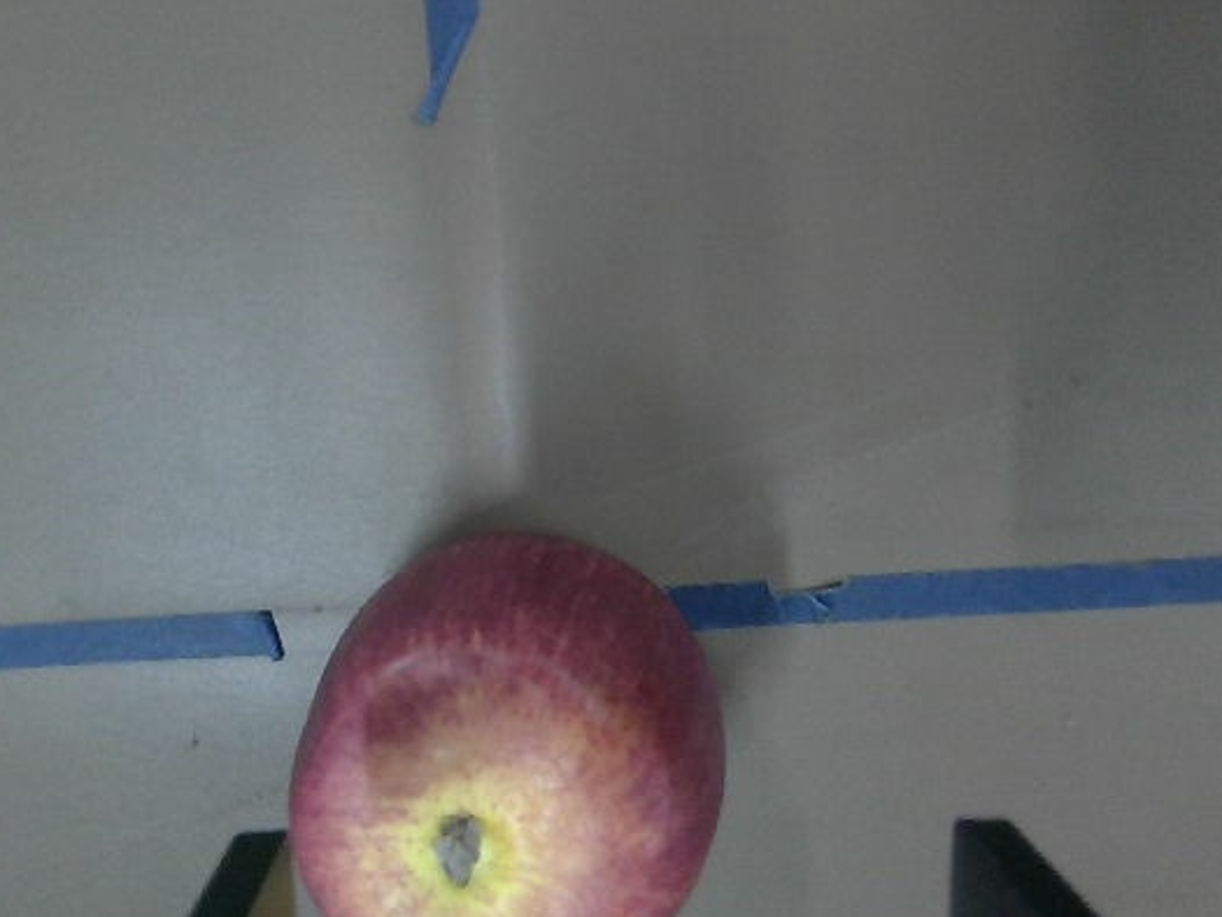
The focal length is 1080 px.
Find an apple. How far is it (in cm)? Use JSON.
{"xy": [508, 799], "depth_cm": 16.2}
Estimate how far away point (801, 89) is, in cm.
19.5
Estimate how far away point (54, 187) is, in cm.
20.8
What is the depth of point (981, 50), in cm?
19.2
